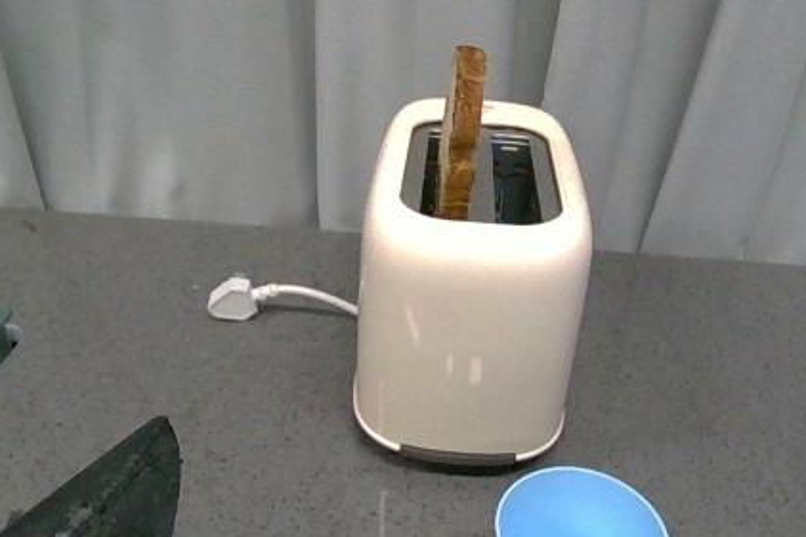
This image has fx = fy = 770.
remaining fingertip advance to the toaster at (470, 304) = 276 mm.
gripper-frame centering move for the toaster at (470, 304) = 17 mm to the right and 136 mm down.
